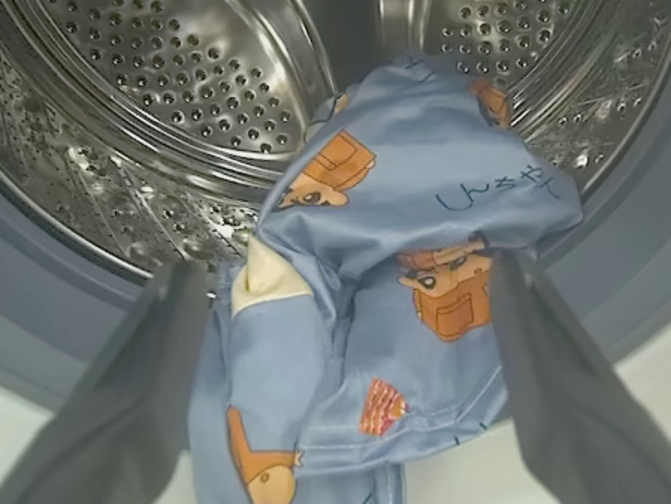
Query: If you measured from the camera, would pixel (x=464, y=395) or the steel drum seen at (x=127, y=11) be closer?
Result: pixel (x=464, y=395)
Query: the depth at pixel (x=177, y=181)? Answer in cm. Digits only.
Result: 59.7
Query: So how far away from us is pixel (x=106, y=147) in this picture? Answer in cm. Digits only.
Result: 58.1
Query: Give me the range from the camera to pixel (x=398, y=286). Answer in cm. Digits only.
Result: 29.3
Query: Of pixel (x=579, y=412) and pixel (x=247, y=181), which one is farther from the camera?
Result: pixel (x=247, y=181)
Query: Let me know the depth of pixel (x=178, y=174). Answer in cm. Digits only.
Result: 60.0
